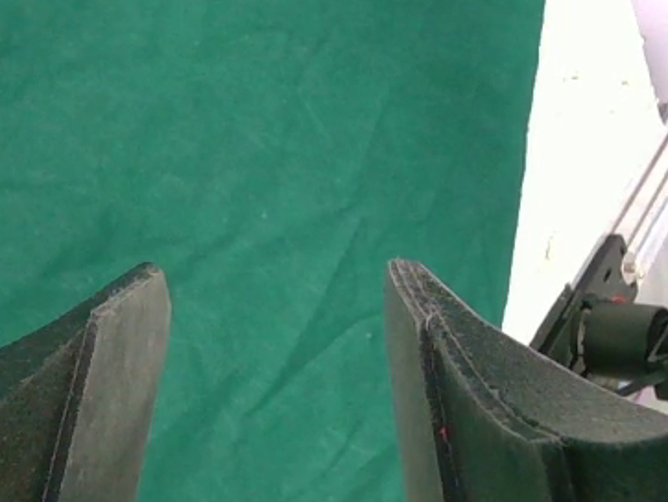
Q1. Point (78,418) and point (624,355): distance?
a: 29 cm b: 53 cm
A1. b

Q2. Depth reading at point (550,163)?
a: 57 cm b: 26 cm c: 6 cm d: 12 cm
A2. a

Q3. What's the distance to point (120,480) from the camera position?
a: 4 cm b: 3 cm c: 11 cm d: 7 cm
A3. c

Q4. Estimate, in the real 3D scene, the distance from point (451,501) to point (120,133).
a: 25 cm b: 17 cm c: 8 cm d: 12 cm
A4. a

